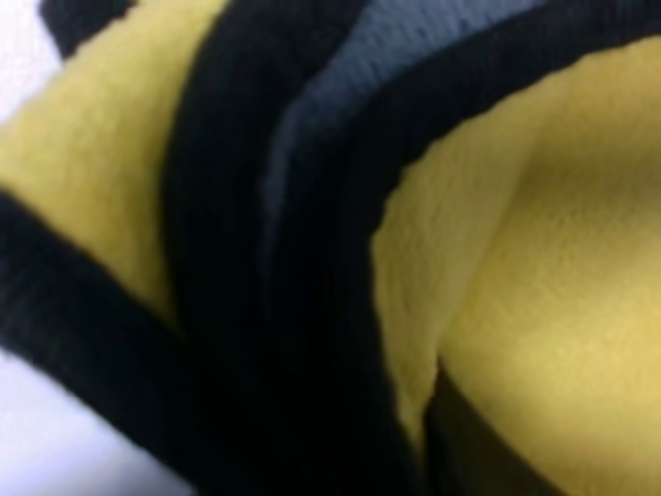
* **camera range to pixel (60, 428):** 4 in
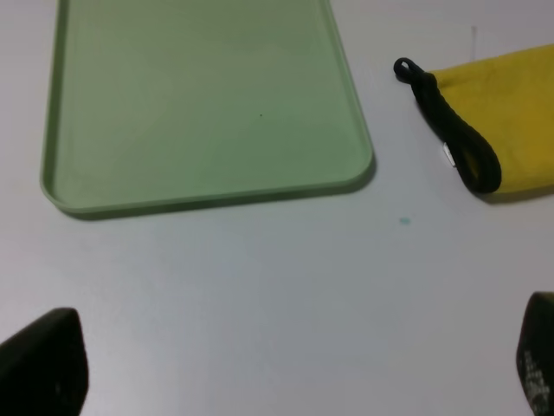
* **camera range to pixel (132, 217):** 16 in
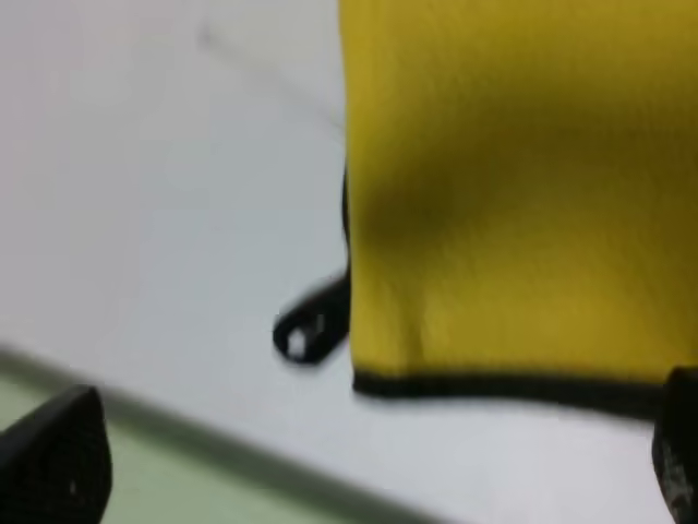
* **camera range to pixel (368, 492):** 9 in
